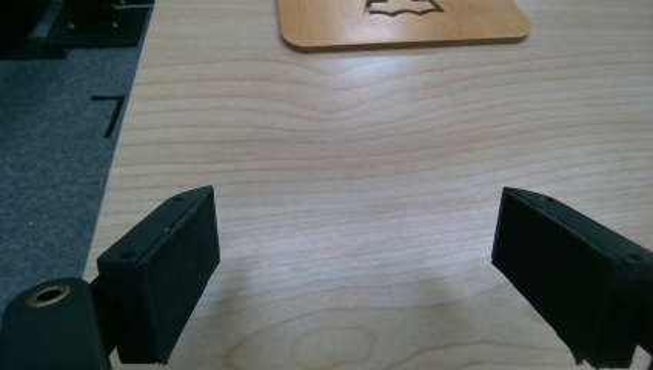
more distant of the spot at pixel column 525, row 248 / the spot at pixel column 33, row 113:
spot at pixel column 33, row 113
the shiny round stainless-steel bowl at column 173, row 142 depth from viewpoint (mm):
No shiny round stainless-steel bowl visible
real distance the wooden trivet at column 404, row 23 to the spot at pixel column 516, row 25 (mm):
65
sensor-to-spot at pixel column 635, row 213 distance (mm):
131
